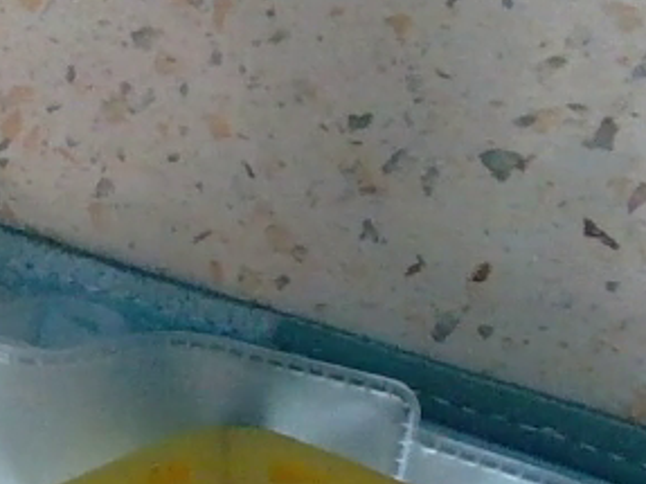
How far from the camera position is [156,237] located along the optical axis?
3.72 inches

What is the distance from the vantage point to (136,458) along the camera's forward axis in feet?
0.272

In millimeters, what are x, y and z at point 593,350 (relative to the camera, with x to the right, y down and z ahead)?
(27, 11, 96)

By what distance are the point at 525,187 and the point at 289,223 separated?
24 millimetres

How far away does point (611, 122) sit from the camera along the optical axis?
0.088m

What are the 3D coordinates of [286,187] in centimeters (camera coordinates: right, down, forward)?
(-0.4, -0.6, 9.2)

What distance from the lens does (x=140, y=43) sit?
88 millimetres

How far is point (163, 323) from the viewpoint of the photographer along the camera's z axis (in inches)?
3.75

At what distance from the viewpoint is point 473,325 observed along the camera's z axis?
0.095 m

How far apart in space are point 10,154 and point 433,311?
4.8 cm

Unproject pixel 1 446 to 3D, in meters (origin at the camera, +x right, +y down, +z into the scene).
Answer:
(-0.033, 0.021, 0.090)

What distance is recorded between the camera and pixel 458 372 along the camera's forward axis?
0.315ft

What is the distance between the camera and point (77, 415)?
0.091 metres

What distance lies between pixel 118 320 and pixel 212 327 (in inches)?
0.40

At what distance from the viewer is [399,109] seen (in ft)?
0.291

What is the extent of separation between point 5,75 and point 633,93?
6.3cm

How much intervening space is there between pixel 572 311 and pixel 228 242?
0.036 metres

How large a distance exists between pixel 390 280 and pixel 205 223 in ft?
0.066
